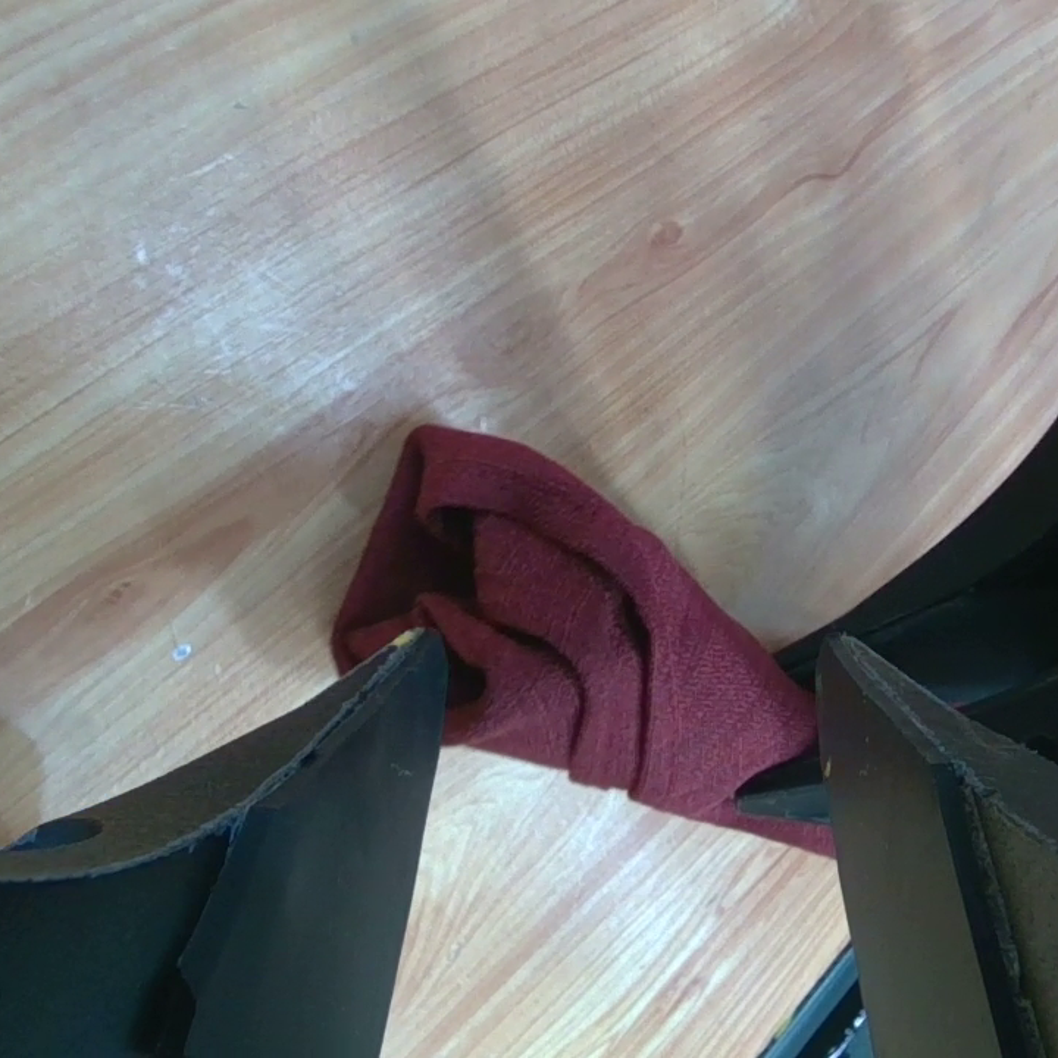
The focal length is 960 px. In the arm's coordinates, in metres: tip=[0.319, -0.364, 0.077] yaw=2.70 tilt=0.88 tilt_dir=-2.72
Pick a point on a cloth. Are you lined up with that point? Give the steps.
Cloth: at (617, 685)
Where the gripper would land if it went straight down: (496, 594)
Offset right in the picture ≈ 0.019 m
Offset up in the picture ≈ -0.019 m
Picture right, in the arm's axes = (cos(yaw), sin(yaw)) = (cos(2.70), sin(2.70)) = (-0.904, 0.427)
Picture up, in the arm's axes = (-sin(yaw), cos(yaw)) = (-0.427, -0.904)
Move = offset right * picture right + offset up * picture up = 0.019 * (-0.904, 0.427) + (-0.019) * (-0.427, -0.904) = (-0.009, 0.025) m
Target = tip + move = (0.319, -0.364) + (-0.009, 0.025) = (0.310, -0.339) m
Length of the move = sqrt((-0.009)^2 + 0.025^2) = 0.027 m
Lined up (within 0.02 m)? 0.027 >= 0.02, so no
